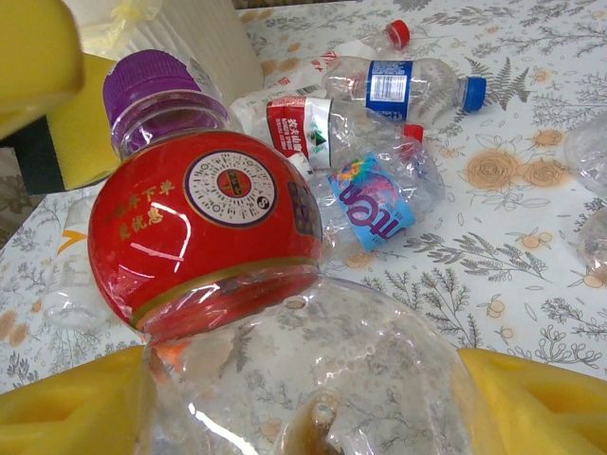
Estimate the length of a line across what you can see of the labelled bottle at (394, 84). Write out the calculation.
Actual size ≈ 15.8 cm
Endpoints: (327, 71), (483, 103)
Size in pixels = √((483 - 327)² + (103 - 71)²) = 159 px
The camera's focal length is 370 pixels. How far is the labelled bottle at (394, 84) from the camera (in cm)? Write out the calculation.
Distance from the camera = focal length × actual size / size in pixels = 370 × 15.8 / 159 = 36.8 cm
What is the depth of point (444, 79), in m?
0.357
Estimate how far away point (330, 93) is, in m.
0.387
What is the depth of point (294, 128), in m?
0.367
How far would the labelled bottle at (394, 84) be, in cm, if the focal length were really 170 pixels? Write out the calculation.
Distance from the camera = focal length × actual size / size in pixels = 170 × 15.8 / 159 = 16.9 cm
